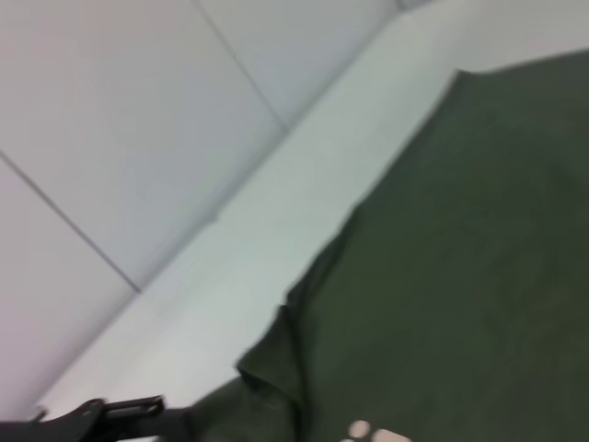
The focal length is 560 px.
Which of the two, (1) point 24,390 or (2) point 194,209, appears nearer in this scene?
(1) point 24,390

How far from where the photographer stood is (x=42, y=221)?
79.0cm

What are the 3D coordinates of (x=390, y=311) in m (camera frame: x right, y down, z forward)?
(0.078, 0.076, 0.477)

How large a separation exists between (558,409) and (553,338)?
52 millimetres

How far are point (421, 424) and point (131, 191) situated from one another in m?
0.620

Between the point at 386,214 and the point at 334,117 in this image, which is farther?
the point at 334,117

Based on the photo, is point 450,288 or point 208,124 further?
point 208,124

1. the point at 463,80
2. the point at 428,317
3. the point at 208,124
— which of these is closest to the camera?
the point at 428,317

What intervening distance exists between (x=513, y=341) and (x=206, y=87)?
0.686 meters

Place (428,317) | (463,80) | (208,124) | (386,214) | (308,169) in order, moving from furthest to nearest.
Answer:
(208,124)
(308,169)
(463,80)
(386,214)
(428,317)

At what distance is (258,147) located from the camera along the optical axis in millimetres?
985

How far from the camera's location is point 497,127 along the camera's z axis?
595mm

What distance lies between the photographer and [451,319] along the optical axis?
430mm

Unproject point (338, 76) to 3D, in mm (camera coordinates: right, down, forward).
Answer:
(74, -280, 1068)

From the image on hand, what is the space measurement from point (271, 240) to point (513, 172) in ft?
1.050

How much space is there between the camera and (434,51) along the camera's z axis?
87.2 centimetres

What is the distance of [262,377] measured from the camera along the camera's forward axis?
469mm

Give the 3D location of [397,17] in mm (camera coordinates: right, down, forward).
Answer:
(194, -409, 1118)

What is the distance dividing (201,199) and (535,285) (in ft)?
2.055

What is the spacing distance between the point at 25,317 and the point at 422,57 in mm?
704

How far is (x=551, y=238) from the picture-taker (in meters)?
0.432

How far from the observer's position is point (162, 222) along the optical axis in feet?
2.928

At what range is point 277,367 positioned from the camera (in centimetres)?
47.7
